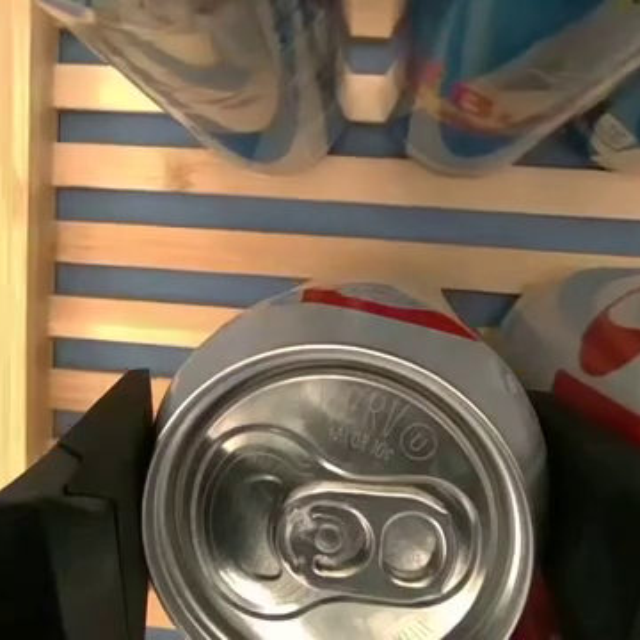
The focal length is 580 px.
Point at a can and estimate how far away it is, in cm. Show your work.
Pixel: (344, 488)
Endpoints: (154, 459), (543, 464)
Apparent size = √((543 - 154)² + (464 - 459)²) = 389 px
Real size ≈ 5.5 cm
Distance = focal length · real size / apparent size = 580 · 5.5 / 389 = 8.2 cm
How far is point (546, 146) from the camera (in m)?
0.185
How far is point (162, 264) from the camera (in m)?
0.202
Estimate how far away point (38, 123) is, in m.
0.193
